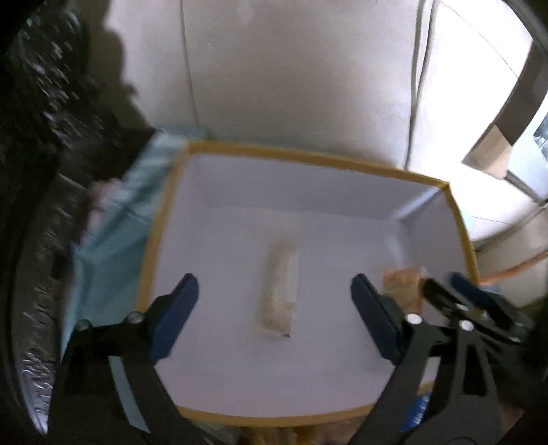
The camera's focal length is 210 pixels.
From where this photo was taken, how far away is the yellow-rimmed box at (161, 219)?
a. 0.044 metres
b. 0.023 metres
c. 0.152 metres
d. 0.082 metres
c.

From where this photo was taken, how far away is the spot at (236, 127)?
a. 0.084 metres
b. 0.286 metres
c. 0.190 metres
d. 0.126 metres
b.

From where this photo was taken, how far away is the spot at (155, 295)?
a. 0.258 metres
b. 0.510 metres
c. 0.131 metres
c.

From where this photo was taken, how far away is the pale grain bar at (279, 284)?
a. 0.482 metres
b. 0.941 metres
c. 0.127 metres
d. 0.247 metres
d.

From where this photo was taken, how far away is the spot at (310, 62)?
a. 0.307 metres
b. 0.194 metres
b.

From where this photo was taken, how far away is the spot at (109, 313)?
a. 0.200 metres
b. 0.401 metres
a.

